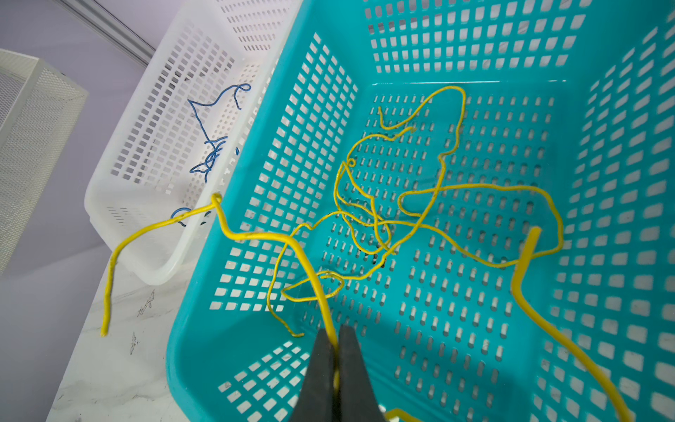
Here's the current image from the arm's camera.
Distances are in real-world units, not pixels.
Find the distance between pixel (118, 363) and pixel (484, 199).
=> 53.8 centimeters
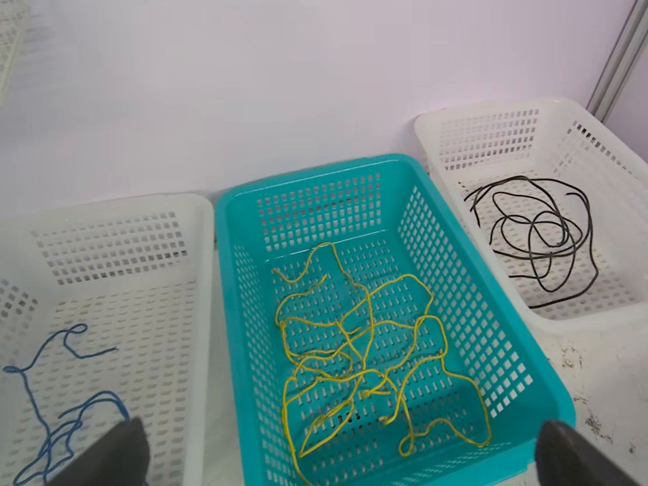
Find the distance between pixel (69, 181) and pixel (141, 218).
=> 8.4 centimeters
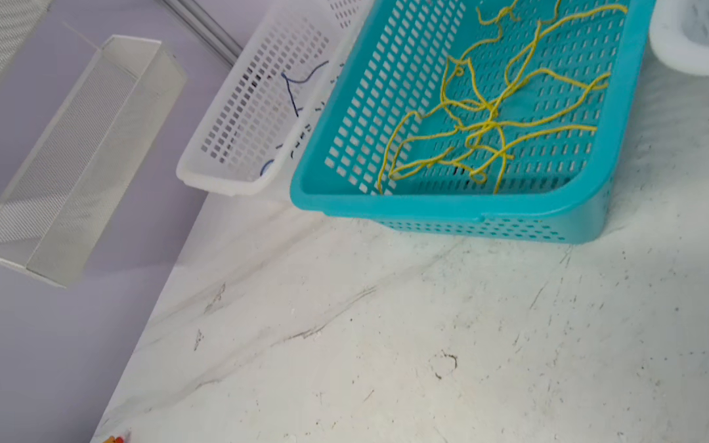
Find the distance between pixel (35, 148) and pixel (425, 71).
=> 54.0 centimeters
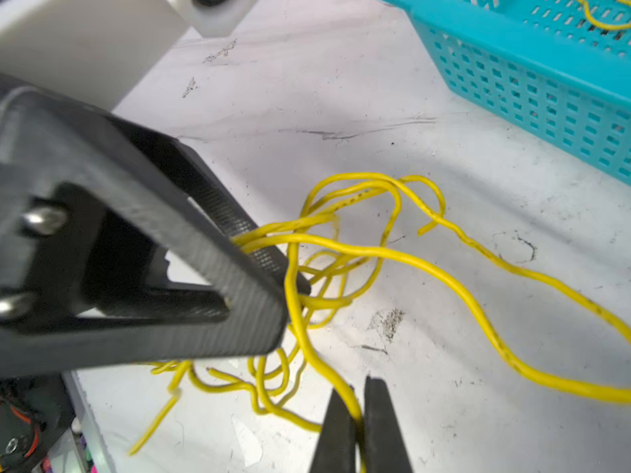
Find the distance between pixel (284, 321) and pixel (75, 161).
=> 6.1 centimeters
